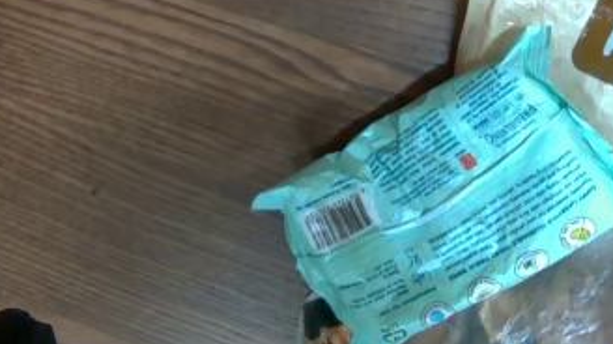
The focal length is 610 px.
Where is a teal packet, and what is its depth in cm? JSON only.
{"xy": [477, 186], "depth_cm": 21.4}
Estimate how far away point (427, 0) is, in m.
0.249
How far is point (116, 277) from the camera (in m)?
0.282
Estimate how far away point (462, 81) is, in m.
0.215
